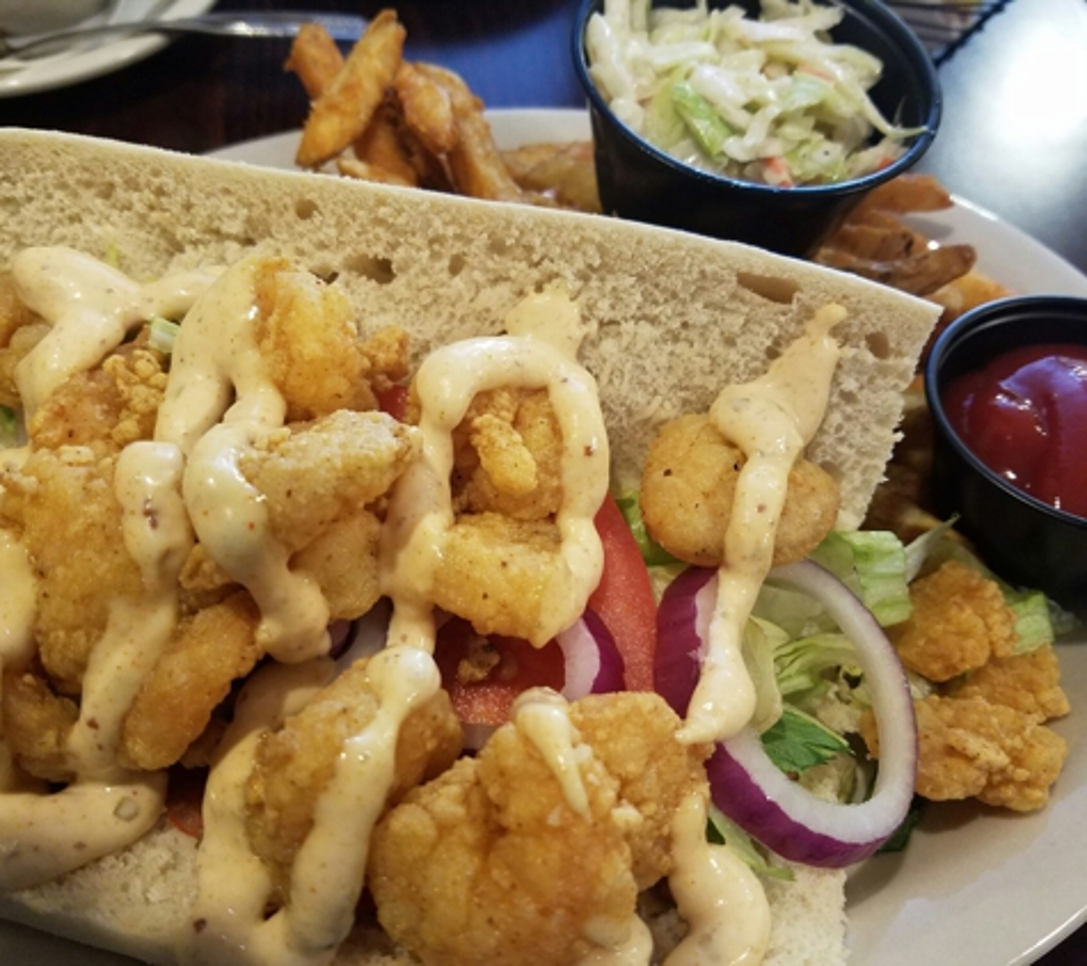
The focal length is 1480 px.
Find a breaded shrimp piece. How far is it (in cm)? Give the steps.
Pixel: (319, 756)
Edge pixels: (248, 820), (445, 692)
Span in pixels = sqrt((445 - 248)**2 + (820 - 692)**2) = 235 px
Physical span ~ 3.7 cm
Depth = focal length * physical span / span in pixels = 1480 * 3.7 / 235 = 23.3 cm
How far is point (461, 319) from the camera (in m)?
0.288
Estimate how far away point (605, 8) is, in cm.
36.0
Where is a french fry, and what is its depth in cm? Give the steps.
Pixel: (907, 268)
Edge pixels: (815, 259), (971, 266)
Span in pixels = sqrt((971 - 815)**2 + (266 - 259)**2) = 156 px
Physical span ~ 3.6 cm
Depth = focal length * physical span / span in pixels = 1480 * 3.6 / 156 = 34.2 cm
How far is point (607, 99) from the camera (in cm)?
34.9
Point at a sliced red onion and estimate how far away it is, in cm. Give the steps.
Pixel: (747, 754)
Edge pixels: (705, 571), (868, 854)
Span in pixels = sqrt((868 - 705)**2 + (854 - 571)**2) = 327 px
Physical span ~ 5.7 cm
Depth = focal length * physical span / span in pixels = 1480 * 5.7 / 327 = 25.8 cm
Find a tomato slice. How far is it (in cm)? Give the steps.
Pixel: (548, 660)
Edge pixels: (451, 699), (648, 580)
Span in pixels = sqrt((648 - 451)**2 + (699 - 580)**2) = 230 px
Physical span ~ 4.2 cm
Depth = focal length * physical span / span in pixels = 1480 * 4.2 / 230 = 27.0 cm
